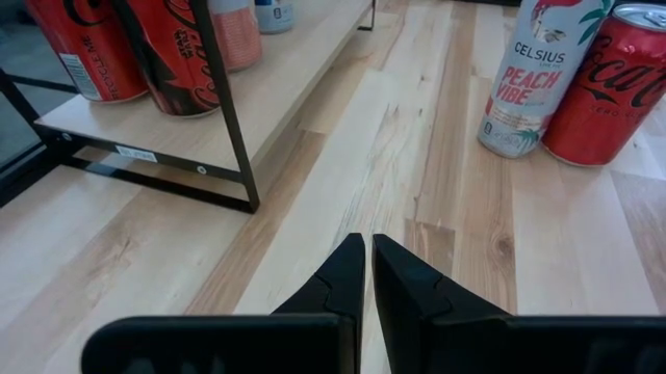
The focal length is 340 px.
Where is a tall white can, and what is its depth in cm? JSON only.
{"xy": [558, 24], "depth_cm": 23.0}
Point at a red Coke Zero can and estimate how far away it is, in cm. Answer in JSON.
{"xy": [158, 20], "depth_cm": 22.6}
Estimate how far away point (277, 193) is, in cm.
28.6
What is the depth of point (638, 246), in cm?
25.0
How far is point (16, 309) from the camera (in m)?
0.21
